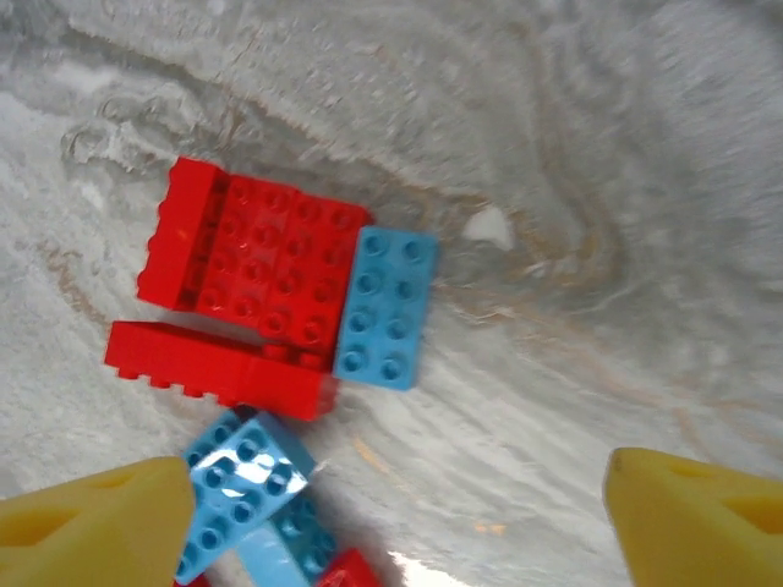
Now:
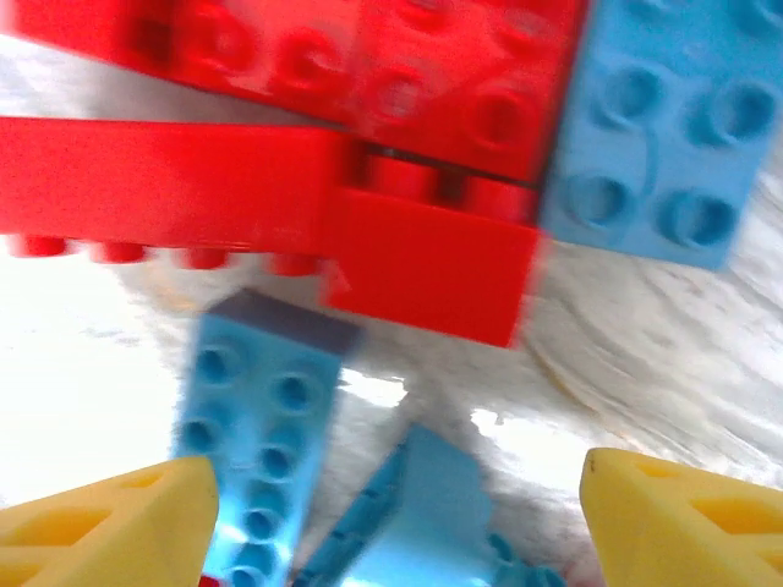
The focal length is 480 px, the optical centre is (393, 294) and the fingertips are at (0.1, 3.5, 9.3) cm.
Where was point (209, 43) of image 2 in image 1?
[211, 300]
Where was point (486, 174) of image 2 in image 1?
[309, 351]
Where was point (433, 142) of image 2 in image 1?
[289, 337]
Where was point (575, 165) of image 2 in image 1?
[345, 347]
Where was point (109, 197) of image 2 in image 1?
[156, 358]
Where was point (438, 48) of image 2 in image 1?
[292, 301]
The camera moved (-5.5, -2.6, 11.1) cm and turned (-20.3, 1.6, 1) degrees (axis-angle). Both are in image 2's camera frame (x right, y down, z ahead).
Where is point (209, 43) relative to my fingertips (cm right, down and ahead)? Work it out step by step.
Same point in image 1: (211, 300)
Lens distortion: small
Corrected for the turn = (211, 300) rotated by (20.3, -1.6, -1) degrees = (182, 126)
Parallax in y = 126 - 43 = 83 px
Pixels from centre = 126 - 294 = -168 px
Depth = (focal length × move down - pixels from centre × move ahead) / parallax = (480 × (-2.6) - (-168) × 11.1) / 83 = (-1248 - (-1864.8)) / 83 = 616.8 / 83 = 7.4 cm
Right of the camera = (x - centre x) × depth / focal length = (209 - 393) × 7.4 / 480 = -2.8 cm
Down from the camera = (y - centre y) × depth / focal length = (43 - 294) × 7.4 / 480 = -3.9 cm
From the fingertips = (right, down, depth) - fingertips = (-2.8, -3.9, 7.4) - (0.1, 3.5, 9.3) = (-2.9, -7.4, -1.9) cm
Would the fingertips close on that exact spot? no
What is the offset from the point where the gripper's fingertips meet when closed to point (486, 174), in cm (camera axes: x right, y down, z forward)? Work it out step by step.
Same point in image 1: (309, 351)
Lens distortion: small
Corrected for the turn = (309, 351) rotated by (20.3, -1.6, -1) degrees = (293, 180)
Parallax in x = 293 - 486 = -193 px
Pixels from centre = 293 - 393 = -100 px
Depth = (focal length × move right - pixels from centre × move ahead) / parallax = (480 × (-5.5) - (-100) × 11.1) / (-193) = (-2640 - (-1110)) / (-193) = -1530 / (-193) = 7.9 cm
Right of the camera = (x - centre x) × depth / focal length = (486 - 393) × 7.9 / 480 = 1.5 cm
Down from the camera = (y - centre y) × depth / focal length = (174 - 294) × 7.9 / 480 = -2.0 cm
From the fingertips = (right, down, depth) - fingertips = (1.5, -2.0, 7.9) - (0.1, 3.5, 9.3) = (1.4, -5.5, -1.4) cm
Would the fingertips close on that exact spot? no
